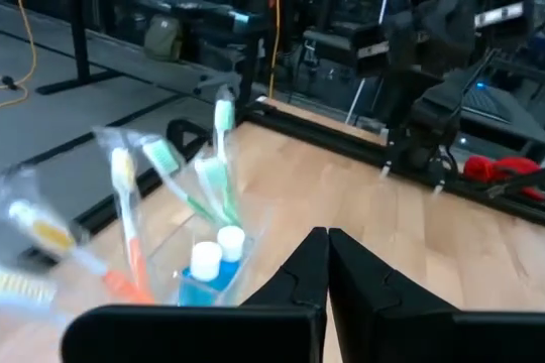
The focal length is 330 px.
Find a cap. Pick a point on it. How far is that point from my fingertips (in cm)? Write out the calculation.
Where the fingertips would meet: pixel (325, 241), depth ≈ 11.0 cm
Cap: pixel (229, 233), depth ≈ 27.4 cm
Forward = object depth - fingertip depth = 27.4 - 11.0 = 16.4 cm
Right of the fingertips ≈ -6.5 cm
Down from the fingertips ≈ 2.2 cm
Distance = √(forward² + right² + down²) = √(16.4² + (-6.5)² + 2.2²) = 17.8 cm
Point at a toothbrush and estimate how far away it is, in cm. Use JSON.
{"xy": [39, 223], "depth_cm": 14.6}
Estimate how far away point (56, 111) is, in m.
2.20
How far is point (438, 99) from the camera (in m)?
0.58
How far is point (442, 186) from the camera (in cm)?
63.3
